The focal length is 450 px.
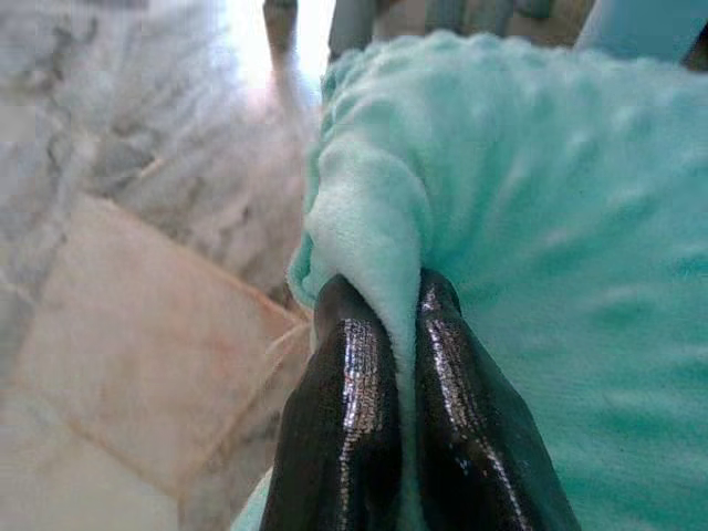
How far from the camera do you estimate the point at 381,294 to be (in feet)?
0.24

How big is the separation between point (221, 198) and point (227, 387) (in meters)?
0.26

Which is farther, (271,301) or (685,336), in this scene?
(271,301)

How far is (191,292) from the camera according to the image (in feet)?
1.71

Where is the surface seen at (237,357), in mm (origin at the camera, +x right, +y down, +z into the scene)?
(-130, 98, 486)

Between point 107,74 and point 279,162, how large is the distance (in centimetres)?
34.2

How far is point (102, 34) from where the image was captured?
0.79 meters

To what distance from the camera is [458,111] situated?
4.72 inches

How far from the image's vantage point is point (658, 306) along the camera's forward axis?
0.10 meters

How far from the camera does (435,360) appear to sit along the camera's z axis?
0.214 feet

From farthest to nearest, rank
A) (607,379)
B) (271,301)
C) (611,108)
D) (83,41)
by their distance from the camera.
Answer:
1. (83,41)
2. (271,301)
3. (611,108)
4. (607,379)

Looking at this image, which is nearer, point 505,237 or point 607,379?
point 607,379

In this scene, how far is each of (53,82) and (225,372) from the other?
573 millimetres

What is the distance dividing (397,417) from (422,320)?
17 mm

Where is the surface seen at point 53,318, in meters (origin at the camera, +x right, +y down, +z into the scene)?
(-0.329, 0.055, 0.485)

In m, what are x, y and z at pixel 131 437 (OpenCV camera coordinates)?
(-0.218, 0.164, 0.432)

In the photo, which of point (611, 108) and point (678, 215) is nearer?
point (678, 215)

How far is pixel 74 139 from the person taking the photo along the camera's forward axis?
0.64 meters

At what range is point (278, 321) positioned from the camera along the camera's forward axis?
51.4 centimetres

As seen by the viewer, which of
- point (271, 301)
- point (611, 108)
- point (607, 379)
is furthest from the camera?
point (271, 301)

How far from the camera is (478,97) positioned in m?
0.13

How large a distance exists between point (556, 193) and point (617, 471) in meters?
0.07

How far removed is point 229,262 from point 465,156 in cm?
47.0
